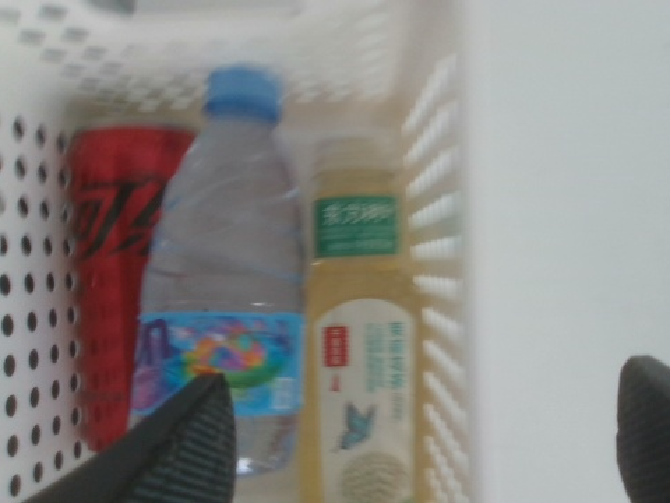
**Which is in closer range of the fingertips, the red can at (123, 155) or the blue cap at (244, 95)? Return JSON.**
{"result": "blue cap"}

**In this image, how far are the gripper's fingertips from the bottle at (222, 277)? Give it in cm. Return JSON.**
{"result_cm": 12.8}

